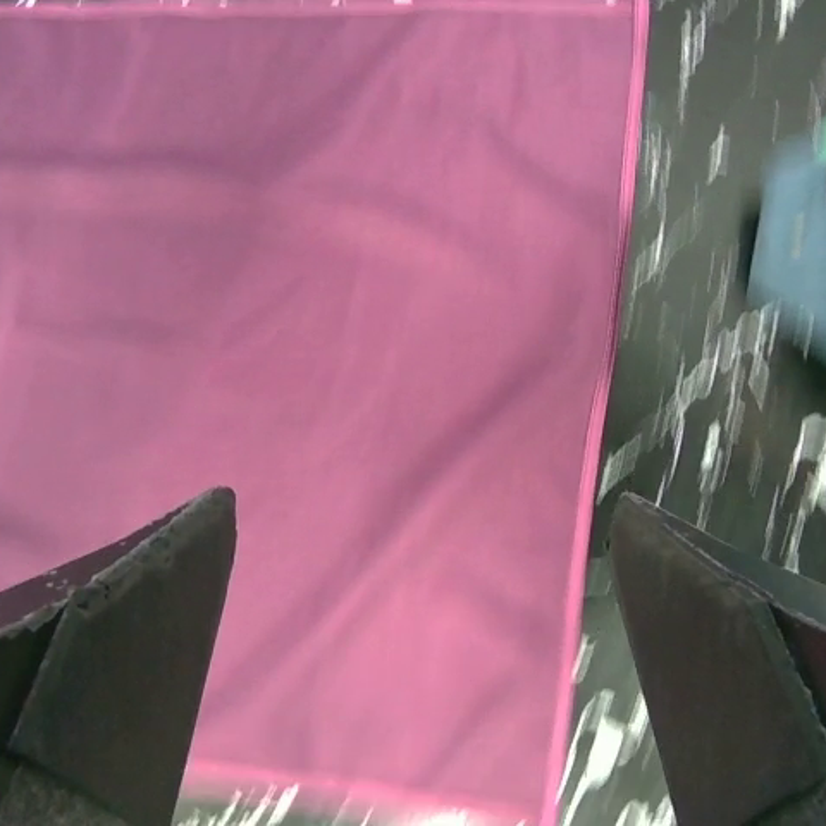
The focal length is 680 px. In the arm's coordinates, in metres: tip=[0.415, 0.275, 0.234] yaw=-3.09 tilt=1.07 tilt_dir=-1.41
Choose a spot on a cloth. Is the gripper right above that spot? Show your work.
Cloth: pixel (289, 257)
Going straight down, the gripper lands at: (497, 530)
Offset right in the image: about -0.120 m
Offset up in the image: about 0.164 m
Image right, in the arm's axes = (cos(yaw), sin(yaw)) = (cos(-3.09), sin(-3.09)) = (-0.999, -0.052)
Image up, in the arm's axes = (-sin(yaw), cos(yaw)) = (0.052, -0.999)
Move = offset right * image right + offset up * image up = -0.120 * (-0.999, -0.052) + 0.164 * (0.052, -0.999) = (0.128, -0.158) m
Goal = tip + move = (0.415, 0.275) + (0.128, -0.158) = (0.543, 0.117) m
Length of the move = sqrt(0.128^2 + (-0.158)^2) = 0.203 m
Lined up (within 0.02 m)? 0.203 >= 0.02, so no
